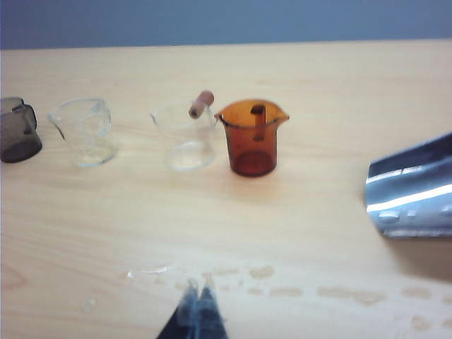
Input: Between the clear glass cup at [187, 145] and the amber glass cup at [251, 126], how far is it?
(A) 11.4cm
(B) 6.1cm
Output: A
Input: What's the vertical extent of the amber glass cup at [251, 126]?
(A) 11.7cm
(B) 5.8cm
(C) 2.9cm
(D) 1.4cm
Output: B
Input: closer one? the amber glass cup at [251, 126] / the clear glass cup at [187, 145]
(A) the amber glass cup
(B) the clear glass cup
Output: A
